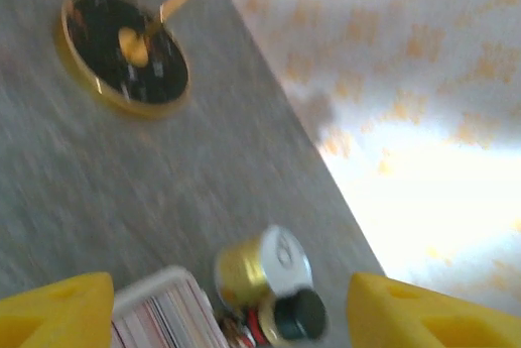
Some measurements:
Given the fingertips' 3.2 inches straight-line range, does the credit cards at (x=177, y=343) lie in range?
(A) No
(B) Yes
(A)
Assess: does a 2 inches forward motion of the gripper leave the fingertips short of the tray at (x=141, y=292)?
(A) No
(B) Yes
(B)
Does the tray at (x=141, y=292) have to shift right to be in line with the gripper, which stays put?
(A) Yes
(B) No
(A)
